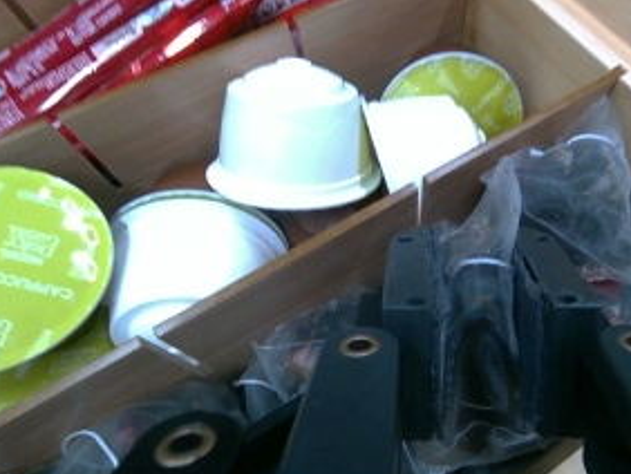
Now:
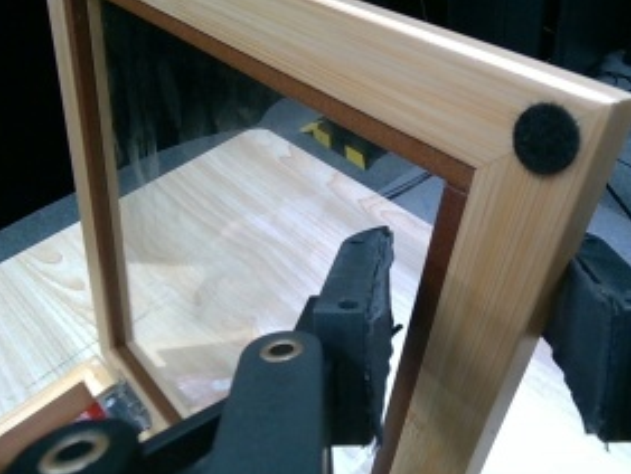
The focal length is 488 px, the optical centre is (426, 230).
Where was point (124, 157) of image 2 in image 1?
out of view
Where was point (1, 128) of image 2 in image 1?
out of view
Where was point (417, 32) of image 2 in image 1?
out of view
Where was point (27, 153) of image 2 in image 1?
out of view
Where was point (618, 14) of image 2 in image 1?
out of view
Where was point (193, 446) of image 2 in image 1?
on the gripper
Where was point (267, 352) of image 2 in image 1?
on the gripper
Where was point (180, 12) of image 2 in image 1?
out of view
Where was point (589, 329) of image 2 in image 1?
on the gripper
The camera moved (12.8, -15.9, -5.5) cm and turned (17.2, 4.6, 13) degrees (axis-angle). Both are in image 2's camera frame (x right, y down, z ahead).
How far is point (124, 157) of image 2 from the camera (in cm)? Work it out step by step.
Same point in image 1: out of view, so can't triangulate
Estimated depth: about 20.2 cm
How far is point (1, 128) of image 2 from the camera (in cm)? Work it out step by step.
Same point in image 1: out of view, so can't triangulate
Estimated depth: about 125.4 cm
